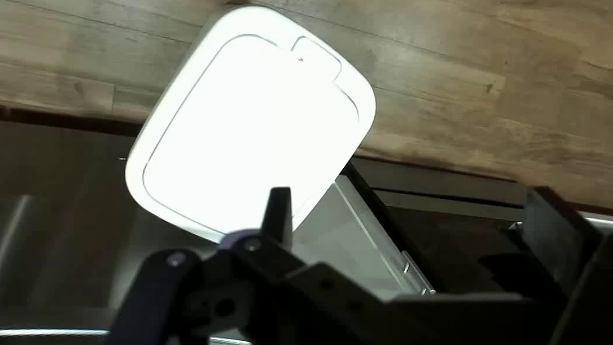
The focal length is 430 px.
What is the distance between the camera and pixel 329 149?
75.0 cm

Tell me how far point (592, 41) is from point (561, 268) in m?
1.659

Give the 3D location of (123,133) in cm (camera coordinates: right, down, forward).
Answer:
(-51.5, -11.1, 124.5)

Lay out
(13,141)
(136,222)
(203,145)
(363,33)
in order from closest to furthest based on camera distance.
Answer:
(203,145) < (136,222) < (13,141) < (363,33)

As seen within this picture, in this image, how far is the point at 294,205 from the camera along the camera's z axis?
77.7 cm

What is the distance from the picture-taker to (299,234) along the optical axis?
96.2cm

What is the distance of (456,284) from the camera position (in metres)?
0.872

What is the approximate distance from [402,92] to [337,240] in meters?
0.623

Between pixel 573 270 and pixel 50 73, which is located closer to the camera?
pixel 573 270

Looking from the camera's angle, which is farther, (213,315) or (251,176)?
(251,176)

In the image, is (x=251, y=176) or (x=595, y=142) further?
(x=595, y=142)

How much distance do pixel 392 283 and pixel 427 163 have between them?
74.2cm

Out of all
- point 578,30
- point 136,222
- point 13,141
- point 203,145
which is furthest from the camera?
point 578,30

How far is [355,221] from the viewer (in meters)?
1.068

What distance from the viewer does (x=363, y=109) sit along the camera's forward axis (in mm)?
735

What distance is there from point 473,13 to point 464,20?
3.4cm

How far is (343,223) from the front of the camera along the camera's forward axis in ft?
3.445

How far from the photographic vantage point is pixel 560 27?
1.383 m

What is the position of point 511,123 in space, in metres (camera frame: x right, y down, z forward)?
(0.740, -0.177, 1.509)

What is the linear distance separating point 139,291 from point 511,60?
1.542 meters

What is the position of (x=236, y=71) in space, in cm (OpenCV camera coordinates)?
(-10.5, -15.2, 64.8)

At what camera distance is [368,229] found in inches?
41.40

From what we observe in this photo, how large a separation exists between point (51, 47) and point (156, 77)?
0.824 ft
